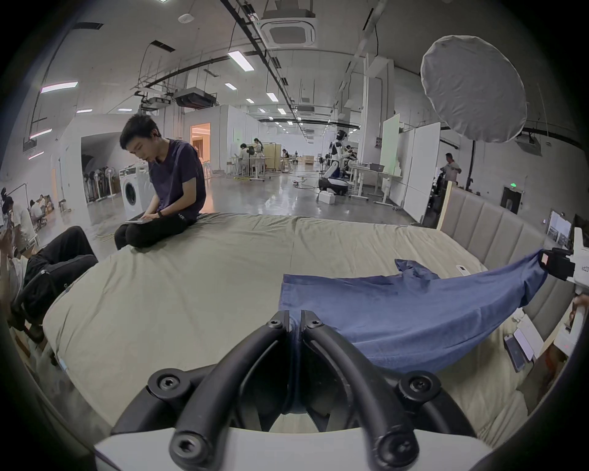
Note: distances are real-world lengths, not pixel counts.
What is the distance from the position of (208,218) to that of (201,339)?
815mm

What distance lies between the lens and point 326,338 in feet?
0.241

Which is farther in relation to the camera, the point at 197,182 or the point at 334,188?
the point at 334,188

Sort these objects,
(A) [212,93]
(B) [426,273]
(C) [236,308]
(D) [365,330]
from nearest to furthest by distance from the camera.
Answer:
(D) [365,330] < (C) [236,308] < (B) [426,273] < (A) [212,93]

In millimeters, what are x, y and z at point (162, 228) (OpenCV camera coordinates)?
(-647, -40, 701)

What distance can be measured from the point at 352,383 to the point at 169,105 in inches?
333.54

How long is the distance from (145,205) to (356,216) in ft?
10.451

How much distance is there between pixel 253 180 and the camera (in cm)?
527.7

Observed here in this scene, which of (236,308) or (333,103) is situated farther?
(333,103)

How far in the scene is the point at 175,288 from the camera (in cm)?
44.1

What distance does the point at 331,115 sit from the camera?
20.113ft

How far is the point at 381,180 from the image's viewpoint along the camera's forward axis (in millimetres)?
4796

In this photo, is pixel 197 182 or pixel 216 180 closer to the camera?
pixel 197 182

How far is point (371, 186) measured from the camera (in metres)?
5.128

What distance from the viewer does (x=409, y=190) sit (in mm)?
2896

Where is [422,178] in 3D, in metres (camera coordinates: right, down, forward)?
(2.210, -1.010, 2.383)

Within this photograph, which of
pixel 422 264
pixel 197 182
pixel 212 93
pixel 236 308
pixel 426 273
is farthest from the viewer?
pixel 212 93

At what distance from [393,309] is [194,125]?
8.277 metres

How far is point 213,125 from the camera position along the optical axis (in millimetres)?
5585

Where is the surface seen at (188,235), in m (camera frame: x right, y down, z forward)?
(-0.525, -0.004, 0.765)

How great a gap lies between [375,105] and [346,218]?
4.825m

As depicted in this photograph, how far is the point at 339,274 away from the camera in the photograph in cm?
57.2

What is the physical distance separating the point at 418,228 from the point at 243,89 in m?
7.843
